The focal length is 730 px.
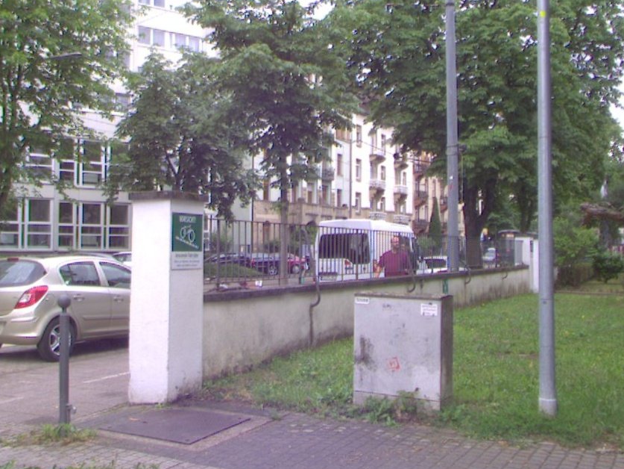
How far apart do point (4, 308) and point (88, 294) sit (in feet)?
3.97

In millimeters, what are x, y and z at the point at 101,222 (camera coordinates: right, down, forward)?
(-14304, -759, 48716)

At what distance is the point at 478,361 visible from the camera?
343 inches

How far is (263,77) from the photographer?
16.0m

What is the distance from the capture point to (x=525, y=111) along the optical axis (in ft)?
105

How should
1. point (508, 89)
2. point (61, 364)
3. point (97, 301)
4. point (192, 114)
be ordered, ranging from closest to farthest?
point (61, 364), point (97, 301), point (508, 89), point (192, 114)

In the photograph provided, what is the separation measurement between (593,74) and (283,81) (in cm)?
1832

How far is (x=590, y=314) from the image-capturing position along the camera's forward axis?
15.3 meters

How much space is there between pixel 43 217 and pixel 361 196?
43.3 m

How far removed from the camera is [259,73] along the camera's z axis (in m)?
16.1

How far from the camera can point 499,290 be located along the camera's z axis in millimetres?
19262

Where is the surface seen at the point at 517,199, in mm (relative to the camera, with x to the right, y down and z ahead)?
(12067, -1968, 44348)

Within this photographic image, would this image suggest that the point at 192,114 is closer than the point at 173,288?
No

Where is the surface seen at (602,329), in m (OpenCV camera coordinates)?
(4.64, 1.47, 12.11)

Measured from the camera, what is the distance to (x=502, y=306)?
1710 cm

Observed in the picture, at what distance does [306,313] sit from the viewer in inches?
361

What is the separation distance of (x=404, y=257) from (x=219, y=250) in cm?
806

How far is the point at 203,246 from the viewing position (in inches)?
276

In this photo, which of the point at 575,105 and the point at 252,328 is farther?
the point at 575,105

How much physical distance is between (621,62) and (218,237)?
1241 inches

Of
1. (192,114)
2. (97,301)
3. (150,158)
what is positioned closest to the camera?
(97,301)

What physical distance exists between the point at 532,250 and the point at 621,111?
12.4 metres

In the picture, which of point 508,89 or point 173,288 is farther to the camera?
point 508,89
